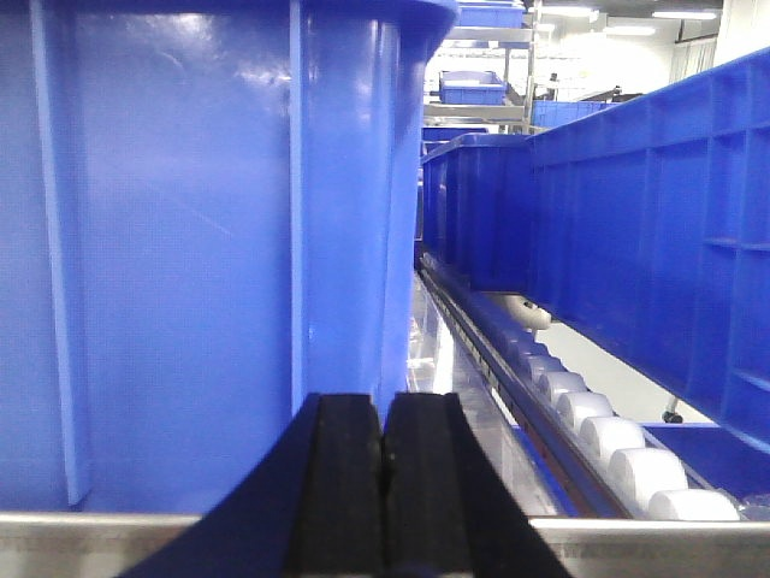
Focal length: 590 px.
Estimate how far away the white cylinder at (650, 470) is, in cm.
26.2
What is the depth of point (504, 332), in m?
0.46
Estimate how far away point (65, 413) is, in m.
0.19
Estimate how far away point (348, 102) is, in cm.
17.7
